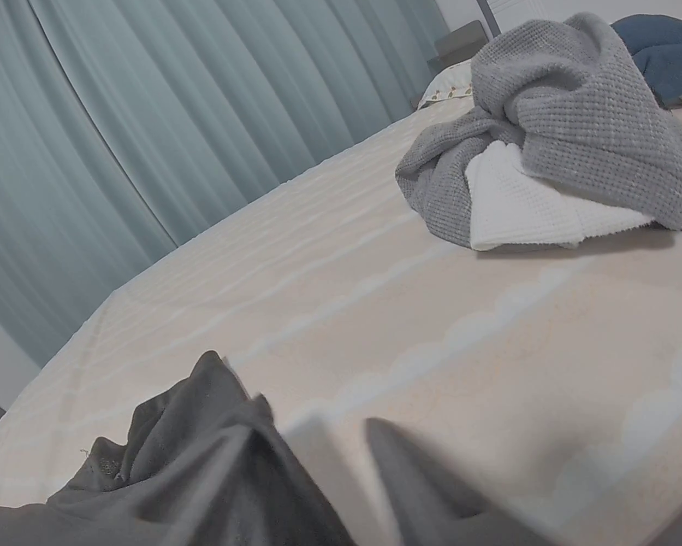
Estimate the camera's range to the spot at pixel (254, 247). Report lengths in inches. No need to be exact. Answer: 16 inches
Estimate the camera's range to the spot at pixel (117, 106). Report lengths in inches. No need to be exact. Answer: 36 inches
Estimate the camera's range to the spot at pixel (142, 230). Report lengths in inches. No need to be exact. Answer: 46 inches
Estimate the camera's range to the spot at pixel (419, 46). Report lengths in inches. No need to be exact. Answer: 47 inches
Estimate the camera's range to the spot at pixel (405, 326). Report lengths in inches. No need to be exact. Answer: 6 inches
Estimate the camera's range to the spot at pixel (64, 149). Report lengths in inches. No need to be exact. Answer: 36 inches
